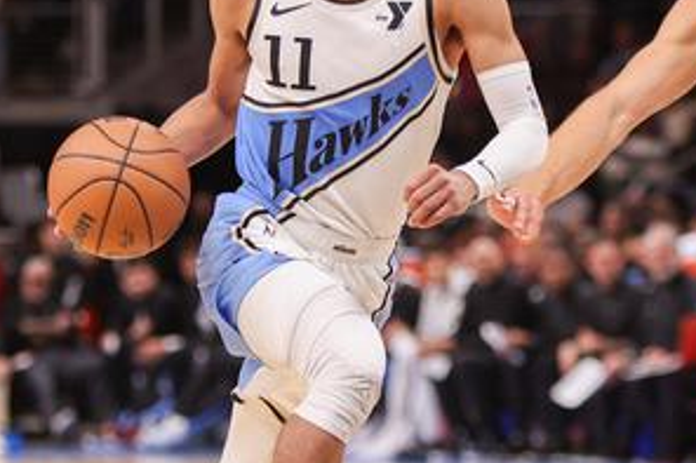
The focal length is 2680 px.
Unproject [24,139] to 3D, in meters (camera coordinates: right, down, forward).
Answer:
(-2.80, -0.80, 23.33)

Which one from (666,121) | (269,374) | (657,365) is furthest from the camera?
(666,121)

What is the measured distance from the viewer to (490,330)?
18.0 metres

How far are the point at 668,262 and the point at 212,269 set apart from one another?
11067mm

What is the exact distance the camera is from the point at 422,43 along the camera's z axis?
6.29 metres

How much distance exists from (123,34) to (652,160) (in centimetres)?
530

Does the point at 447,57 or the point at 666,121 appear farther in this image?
the point at 666,121

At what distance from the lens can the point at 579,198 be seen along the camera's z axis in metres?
20.2

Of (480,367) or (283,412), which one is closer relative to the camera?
(283,412)

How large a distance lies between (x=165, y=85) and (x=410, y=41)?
17.0m

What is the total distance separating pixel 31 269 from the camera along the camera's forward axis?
19484 mm

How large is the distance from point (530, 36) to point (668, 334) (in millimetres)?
4995

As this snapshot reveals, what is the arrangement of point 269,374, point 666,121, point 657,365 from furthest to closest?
point 666,121
point 657,365
point 269,374

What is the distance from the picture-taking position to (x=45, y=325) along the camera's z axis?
1945 cm

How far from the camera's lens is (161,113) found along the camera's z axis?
22.7 metres

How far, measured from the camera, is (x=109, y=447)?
19.1 meters

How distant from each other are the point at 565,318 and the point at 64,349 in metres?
3.98

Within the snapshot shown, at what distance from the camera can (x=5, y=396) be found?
63.2ft

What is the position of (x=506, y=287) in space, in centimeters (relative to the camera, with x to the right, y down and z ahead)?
(107, 38, 1800)

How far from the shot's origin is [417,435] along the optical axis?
18.4 meters

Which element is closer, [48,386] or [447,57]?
[447,57]

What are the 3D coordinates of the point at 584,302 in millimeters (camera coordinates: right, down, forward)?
(1555, 464, 17626)

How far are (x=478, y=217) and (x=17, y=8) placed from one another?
5.90m
